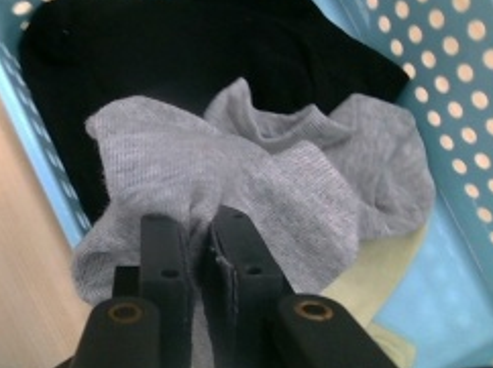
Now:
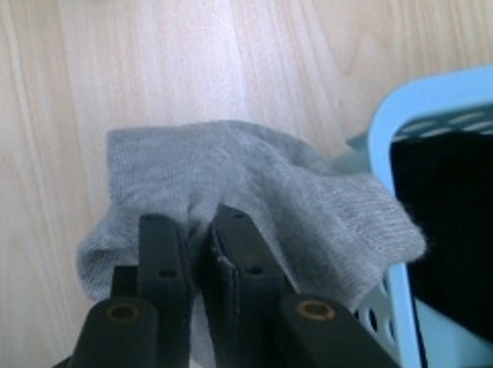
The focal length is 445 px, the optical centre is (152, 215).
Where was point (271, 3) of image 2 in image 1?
out of view
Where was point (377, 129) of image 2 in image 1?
out of view
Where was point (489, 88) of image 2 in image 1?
out of view
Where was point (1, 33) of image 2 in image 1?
out of view
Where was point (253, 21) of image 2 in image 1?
out of view
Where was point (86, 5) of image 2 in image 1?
out of view
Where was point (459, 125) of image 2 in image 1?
out of view
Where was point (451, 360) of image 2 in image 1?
hidden
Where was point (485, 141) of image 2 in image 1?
out of view
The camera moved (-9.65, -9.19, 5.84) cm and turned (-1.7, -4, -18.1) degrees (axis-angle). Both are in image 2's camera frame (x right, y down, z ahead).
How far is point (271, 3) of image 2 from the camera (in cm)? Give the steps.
Same point in image 1: out of view, so can't triangulate
Depth ≈ 21.0 cm
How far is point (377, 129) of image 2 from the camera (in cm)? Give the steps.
Same point in image 1: out of view, so can't triangulate
Depth ≈ 12.4 cm
